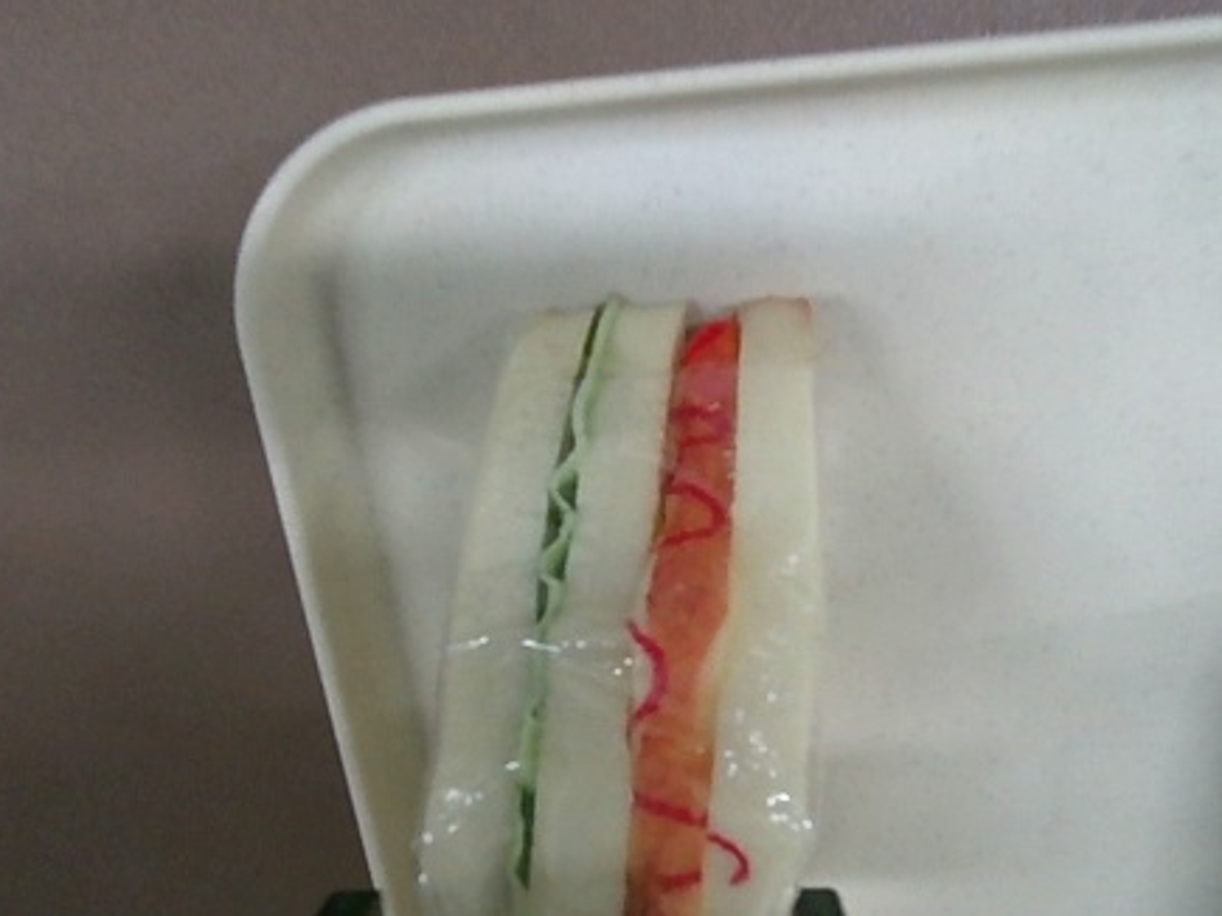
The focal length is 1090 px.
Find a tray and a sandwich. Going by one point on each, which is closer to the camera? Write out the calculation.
Tray: at (1217, 316), depth ≈ 17.5 cm
Sandwich: at (619, 788), depth ≈ 12.6 cm
Comparison: 12.6 < 17.5
Closer to the camera: sandwich
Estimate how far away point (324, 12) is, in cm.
17.0
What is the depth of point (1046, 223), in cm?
17.2
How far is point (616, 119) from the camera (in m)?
0.17
